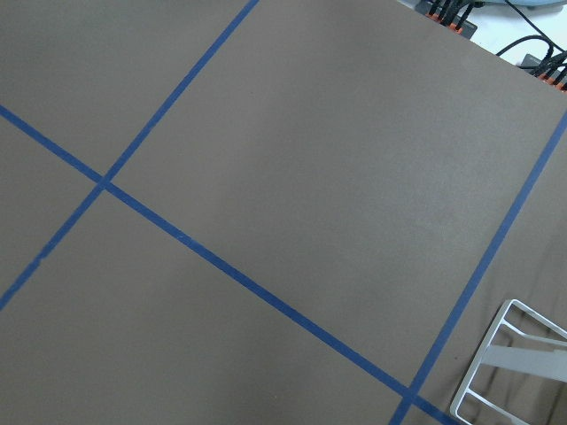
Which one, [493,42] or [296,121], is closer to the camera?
[296,121]

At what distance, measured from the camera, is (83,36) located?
0.505 metres

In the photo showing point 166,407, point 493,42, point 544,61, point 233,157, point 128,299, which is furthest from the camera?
point 493,42

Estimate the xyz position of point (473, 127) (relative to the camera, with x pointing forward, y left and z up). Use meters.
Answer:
(0.480, -0.221, 0.099)

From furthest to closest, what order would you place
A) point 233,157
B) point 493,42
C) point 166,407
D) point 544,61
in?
point 493,42 → point 544,61 → point 233,157 → point 166,407

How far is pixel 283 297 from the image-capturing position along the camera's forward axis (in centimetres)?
42.6

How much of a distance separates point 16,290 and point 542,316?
546mm

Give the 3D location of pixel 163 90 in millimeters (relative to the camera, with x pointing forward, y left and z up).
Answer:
(487, 144, 143)

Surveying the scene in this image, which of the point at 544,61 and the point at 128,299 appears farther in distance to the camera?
the point at 544,61

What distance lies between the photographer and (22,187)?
1.488 ft

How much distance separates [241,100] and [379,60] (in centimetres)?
17.6

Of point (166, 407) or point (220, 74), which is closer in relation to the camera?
point (166, 407)

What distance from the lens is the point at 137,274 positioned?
430 millimetres

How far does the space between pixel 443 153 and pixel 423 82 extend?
9.3 centimetres

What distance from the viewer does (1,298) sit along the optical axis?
1.383ft

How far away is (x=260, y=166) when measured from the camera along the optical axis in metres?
0.464

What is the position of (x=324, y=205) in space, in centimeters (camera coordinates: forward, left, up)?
(45.3, -4.4, 0.6)

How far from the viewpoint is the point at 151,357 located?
0.409 meters

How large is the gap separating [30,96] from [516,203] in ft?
1.882

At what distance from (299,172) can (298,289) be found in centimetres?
13.1

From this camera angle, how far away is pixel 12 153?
1.522 ft

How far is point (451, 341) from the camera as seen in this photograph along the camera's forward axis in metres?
0.417

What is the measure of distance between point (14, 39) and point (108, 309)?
0.358 metres
